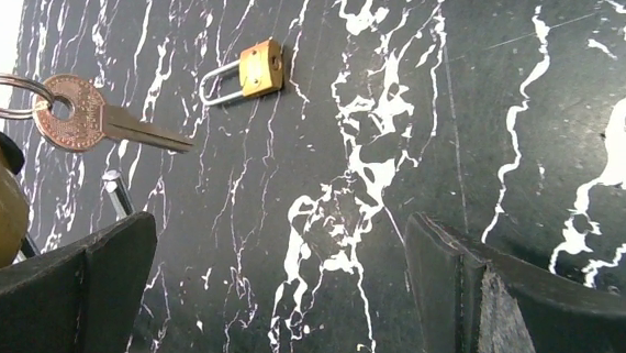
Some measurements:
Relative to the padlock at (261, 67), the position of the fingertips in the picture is lower.
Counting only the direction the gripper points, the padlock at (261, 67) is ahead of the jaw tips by 129 millimeters.
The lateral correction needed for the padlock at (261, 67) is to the left.
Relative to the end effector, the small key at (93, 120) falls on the left.
